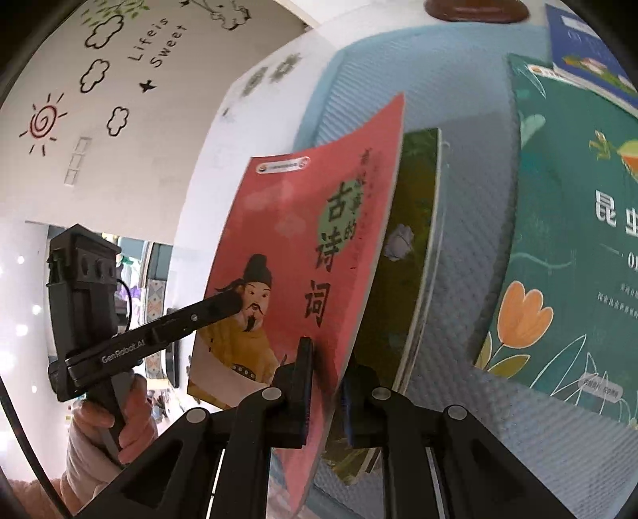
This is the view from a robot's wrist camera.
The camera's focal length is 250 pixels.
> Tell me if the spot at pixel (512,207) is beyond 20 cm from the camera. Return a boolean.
false
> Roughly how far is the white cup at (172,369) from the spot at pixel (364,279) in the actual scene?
not found
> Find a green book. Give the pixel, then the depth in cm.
(415,248), 12.0 cm
